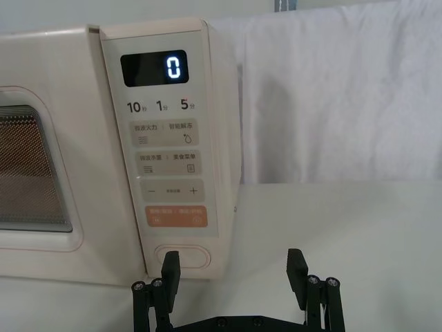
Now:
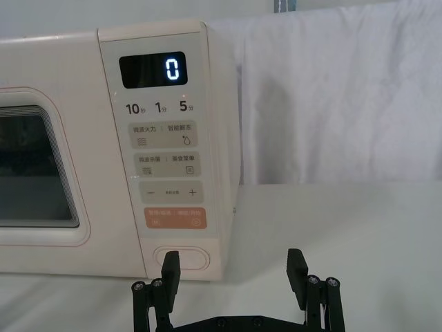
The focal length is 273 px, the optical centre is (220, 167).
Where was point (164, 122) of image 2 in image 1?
[165, 120]
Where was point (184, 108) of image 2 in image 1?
[185, 106]
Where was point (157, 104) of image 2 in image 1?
[158, 102]
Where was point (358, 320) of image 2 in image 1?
[358, 318]
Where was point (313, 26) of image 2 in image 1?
[313, 25]
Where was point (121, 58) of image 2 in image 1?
[122, 56]
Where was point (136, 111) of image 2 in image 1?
[137, 110]
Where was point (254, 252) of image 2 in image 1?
[255, 251]
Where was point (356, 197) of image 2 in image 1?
[357, 196]
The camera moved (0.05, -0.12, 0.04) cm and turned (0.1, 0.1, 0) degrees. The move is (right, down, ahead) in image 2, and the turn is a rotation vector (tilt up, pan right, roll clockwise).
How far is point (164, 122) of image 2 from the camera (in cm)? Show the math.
Match in image 1: (165, 120)
Lens distortion: small
With the camera's turn undone = (165, 120) rotated by (-0.1, -0.1, 0) degrees = (165, 120)
Disparity in y = 120 − 122 = -2 px, too small to triangulate
Depth ≈ 22.0 cm
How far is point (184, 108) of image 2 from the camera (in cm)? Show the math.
Match in image 1: (185, 106)
Lens distortion: small
With the camera's turn undone = (185, 106) rotated by (-0.1, -0.1, 0) degrees = (185, 106)
Disparity in y = 106 − 108 = -2 px, too small to triangulate
Depth ≈ 21.4 cm
